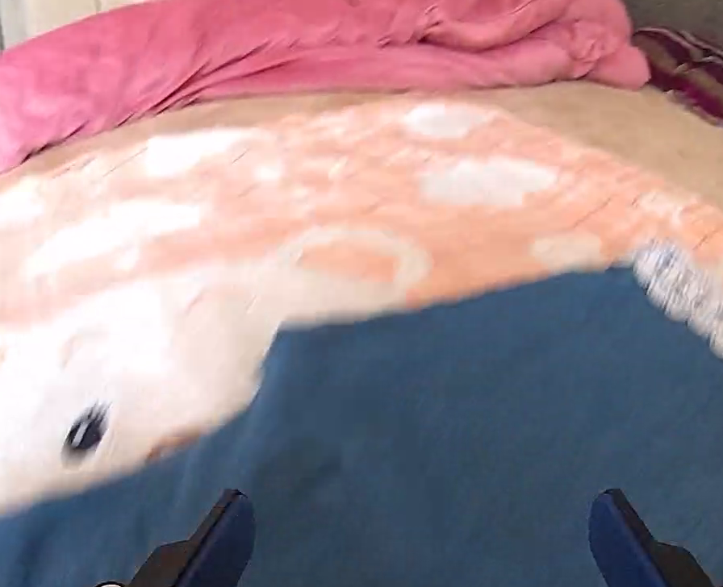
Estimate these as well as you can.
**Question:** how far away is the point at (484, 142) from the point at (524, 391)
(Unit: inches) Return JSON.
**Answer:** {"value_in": 15.1}

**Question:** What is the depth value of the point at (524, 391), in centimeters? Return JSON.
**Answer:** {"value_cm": 21.8}

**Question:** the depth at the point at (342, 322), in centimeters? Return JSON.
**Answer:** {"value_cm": 26.4}

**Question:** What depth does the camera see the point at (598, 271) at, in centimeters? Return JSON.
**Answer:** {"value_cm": 30.6}

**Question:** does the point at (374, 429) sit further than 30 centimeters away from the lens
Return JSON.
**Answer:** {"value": false}

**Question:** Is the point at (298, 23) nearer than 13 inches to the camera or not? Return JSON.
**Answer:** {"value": false}

